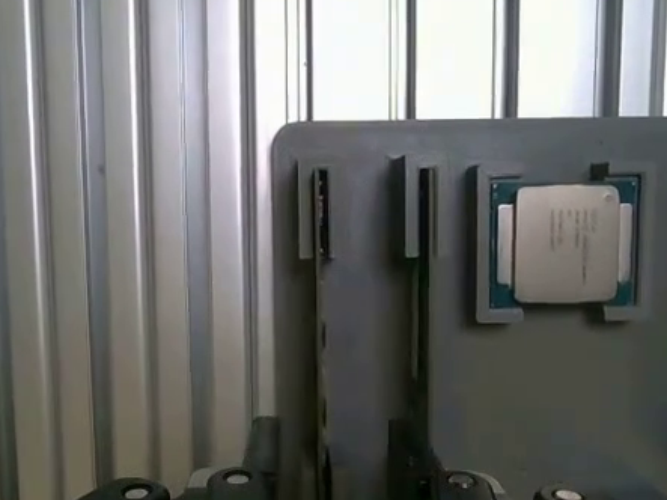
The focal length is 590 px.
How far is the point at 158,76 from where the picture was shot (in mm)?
225

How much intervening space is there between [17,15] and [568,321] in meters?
0.242

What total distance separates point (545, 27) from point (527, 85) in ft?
0.075

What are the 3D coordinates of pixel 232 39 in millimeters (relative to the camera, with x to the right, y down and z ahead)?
(-39, -80, 227)

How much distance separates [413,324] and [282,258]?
0.055 m

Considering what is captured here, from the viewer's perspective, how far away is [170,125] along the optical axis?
0.226 meters

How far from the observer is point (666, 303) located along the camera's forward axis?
0.237 m

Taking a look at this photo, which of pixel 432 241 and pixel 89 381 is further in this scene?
pixel 89 381

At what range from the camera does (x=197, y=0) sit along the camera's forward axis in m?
0.227

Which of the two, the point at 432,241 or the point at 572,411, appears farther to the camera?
the point at 572,411

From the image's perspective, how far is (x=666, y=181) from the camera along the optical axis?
0.771 ft

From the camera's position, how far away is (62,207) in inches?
8.81

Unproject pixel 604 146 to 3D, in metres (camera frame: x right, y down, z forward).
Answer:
(0.102, -0.039, 0.233)

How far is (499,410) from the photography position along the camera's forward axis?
0.766 feet

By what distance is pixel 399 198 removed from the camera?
0.225 metres

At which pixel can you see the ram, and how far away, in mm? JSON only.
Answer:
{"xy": [319, 356], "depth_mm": 204}

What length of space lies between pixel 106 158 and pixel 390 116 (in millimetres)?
111

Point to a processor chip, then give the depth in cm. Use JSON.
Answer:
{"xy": [560, 244], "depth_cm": 21.8}
